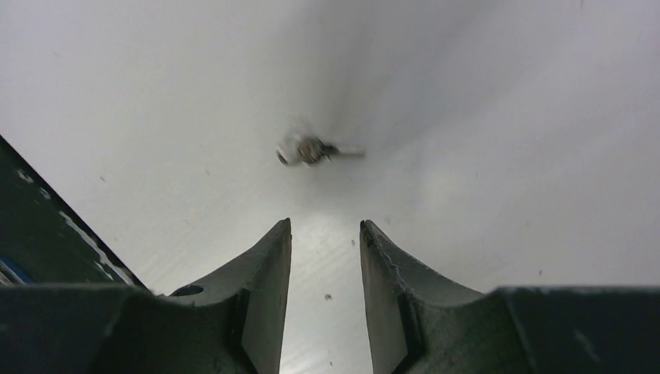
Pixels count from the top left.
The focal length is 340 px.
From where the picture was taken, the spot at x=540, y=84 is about 0.150m away.
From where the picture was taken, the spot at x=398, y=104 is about 0.161m away.
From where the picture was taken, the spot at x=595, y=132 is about 0.152m away.
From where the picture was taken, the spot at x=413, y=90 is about 0.159m away.
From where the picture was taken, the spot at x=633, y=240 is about 0.163m away.
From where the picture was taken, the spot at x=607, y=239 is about 0.165m away.
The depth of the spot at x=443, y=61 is 0.153m.
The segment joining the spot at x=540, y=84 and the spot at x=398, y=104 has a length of 0.063m.
